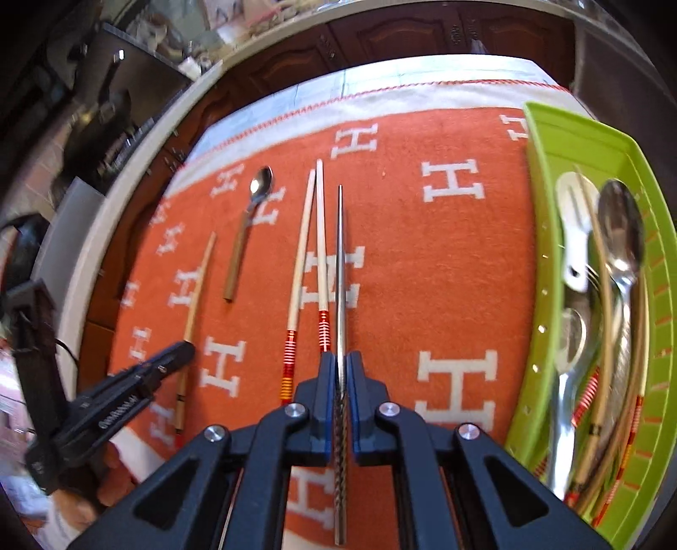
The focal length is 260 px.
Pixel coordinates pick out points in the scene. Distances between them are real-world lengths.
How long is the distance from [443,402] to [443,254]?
0.090 m

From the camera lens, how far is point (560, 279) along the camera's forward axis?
3.18 inches

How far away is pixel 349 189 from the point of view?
20.2 cm

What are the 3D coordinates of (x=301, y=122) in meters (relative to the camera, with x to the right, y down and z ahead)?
(-0.048, -0.214, 0.277)

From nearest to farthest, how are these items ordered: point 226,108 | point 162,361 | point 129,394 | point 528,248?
point 129,394
point 528,248
point 162,361
point 226,108

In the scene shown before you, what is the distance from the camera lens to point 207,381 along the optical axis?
0.621 feet

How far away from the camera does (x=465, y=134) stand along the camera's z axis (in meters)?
0.180

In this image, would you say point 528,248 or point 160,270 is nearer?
point 528,248

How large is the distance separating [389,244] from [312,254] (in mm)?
59

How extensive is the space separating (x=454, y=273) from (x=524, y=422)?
0.315 ft

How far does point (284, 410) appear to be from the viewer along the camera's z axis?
0.078 metres

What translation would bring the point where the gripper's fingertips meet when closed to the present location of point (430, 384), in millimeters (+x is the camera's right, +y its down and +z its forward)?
(49, 15, 1)

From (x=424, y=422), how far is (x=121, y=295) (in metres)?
0.538

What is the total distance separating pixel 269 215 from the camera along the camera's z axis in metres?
0.228

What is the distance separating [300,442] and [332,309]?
107 millimetres

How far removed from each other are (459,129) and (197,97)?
2.186ft

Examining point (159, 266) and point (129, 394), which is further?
point (159, 266)

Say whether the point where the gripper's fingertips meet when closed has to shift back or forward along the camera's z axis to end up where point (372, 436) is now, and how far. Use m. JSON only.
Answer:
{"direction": "back", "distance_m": 0.058}

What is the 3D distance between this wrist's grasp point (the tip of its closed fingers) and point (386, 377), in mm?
31

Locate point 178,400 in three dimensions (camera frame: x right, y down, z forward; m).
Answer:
(-0.151, 0.102, 0.194)

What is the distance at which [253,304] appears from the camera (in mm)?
197

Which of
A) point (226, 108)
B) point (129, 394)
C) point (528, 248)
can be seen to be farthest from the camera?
point (226, 108)

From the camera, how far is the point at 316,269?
0.612 ft

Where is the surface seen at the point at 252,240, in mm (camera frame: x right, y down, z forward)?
(-80, -46, 224)

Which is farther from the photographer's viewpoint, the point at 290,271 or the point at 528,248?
the point at 290,271

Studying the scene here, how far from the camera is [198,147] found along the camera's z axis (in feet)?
1.377

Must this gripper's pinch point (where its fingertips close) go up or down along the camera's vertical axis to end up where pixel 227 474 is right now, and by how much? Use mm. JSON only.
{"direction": "down", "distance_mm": 19}
